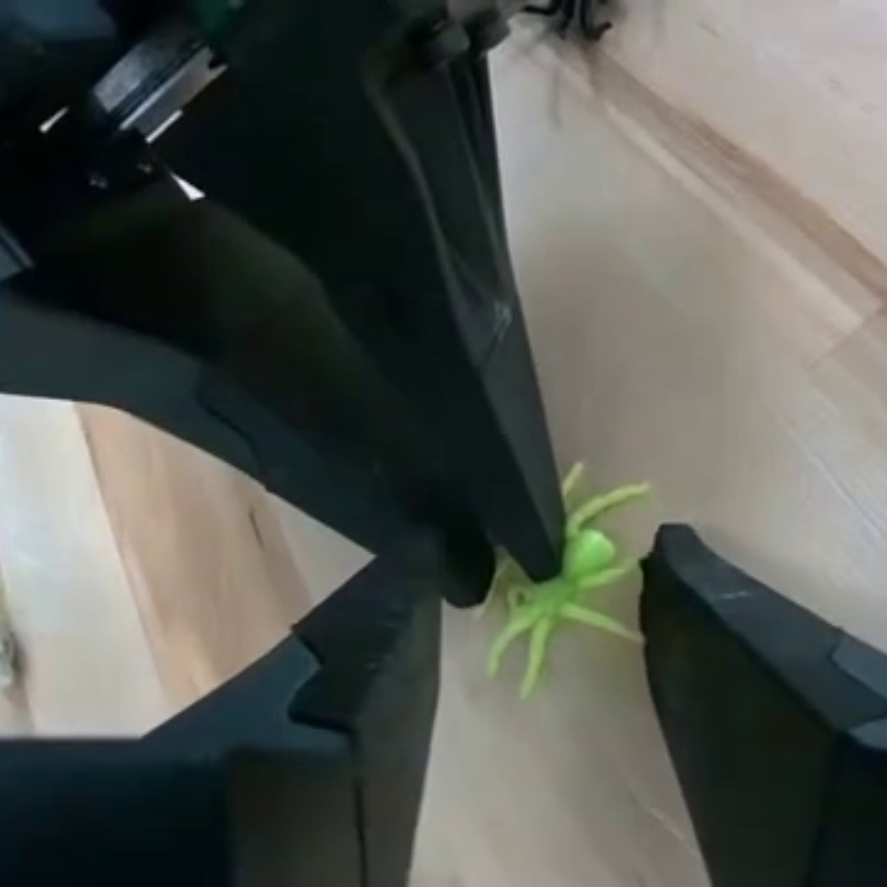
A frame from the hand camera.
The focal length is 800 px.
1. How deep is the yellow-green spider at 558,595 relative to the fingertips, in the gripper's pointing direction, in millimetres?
5 millimetres
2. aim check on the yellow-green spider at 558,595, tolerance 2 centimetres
Yes
